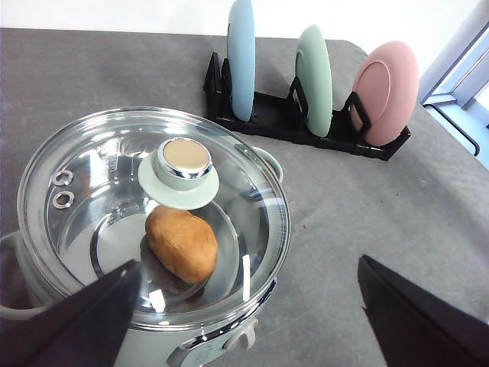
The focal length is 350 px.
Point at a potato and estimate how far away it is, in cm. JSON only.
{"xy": [182, 240], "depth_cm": 34.7}
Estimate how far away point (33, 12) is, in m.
0.622
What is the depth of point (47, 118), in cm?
51.7
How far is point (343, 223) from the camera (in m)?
0.591
